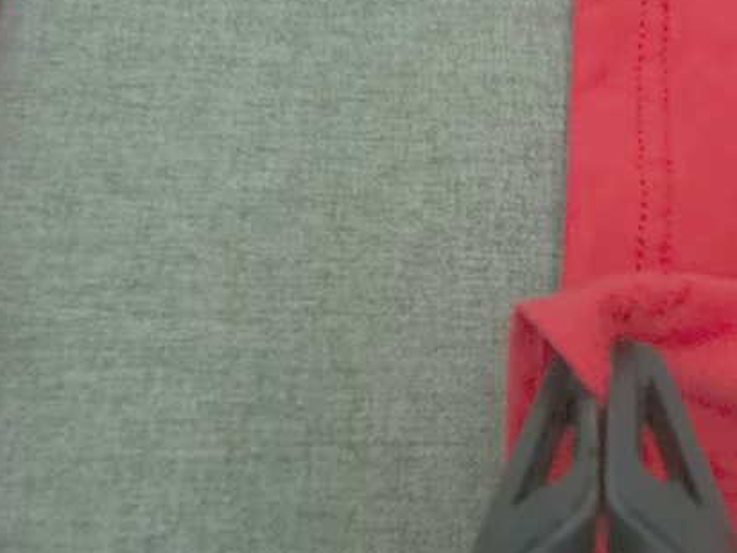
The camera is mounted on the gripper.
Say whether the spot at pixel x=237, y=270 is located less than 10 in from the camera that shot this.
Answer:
Yep.
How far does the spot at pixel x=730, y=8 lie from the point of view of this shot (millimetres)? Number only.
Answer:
149
